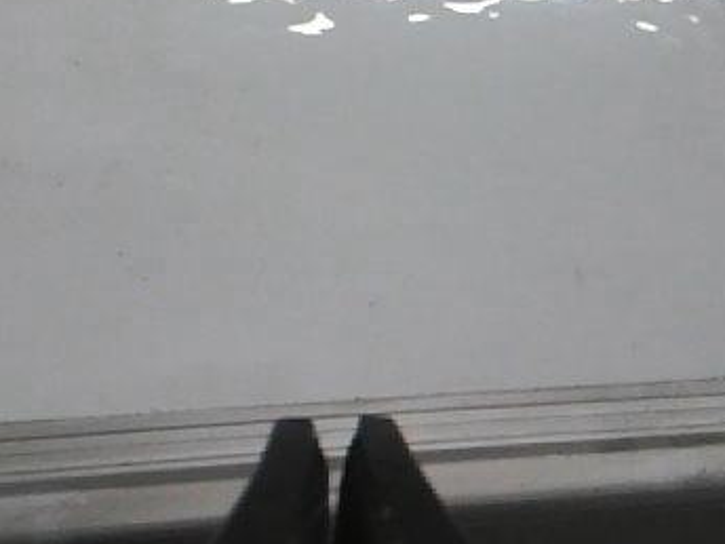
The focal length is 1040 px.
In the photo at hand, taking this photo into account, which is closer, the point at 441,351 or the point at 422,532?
the point at 422,532

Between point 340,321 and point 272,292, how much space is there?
0.047ft

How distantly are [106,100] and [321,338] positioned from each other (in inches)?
2.52

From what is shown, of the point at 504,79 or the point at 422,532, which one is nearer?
the point at 422,532

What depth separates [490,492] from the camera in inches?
7.62

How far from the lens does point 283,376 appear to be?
0.626ft

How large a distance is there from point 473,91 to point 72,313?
90 millimetres

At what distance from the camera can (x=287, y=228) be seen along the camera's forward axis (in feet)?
0.663

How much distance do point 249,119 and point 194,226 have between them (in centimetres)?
2.4

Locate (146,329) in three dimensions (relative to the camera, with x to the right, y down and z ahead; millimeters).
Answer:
(-40, 11, 192)

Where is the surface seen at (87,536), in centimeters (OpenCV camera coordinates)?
(-4.9, 4.7, 18.9)

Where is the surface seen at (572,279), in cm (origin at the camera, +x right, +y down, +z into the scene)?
(4.1, 0.1, 20.4)

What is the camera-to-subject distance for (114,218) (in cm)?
20.0

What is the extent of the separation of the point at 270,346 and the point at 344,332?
14mm

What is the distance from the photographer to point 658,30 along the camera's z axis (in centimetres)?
21.4

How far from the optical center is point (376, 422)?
0.114 metres

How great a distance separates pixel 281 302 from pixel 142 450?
0.120ft

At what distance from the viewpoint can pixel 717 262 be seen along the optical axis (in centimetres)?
20.7

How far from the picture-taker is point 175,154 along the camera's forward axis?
0.203 metres

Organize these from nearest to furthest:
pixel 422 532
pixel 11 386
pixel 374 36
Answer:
pixel 422 532 < pixel 11 386 < pixel 374 36

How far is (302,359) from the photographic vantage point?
0.630 ft

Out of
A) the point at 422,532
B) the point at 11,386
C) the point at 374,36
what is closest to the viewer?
the point at 422,532
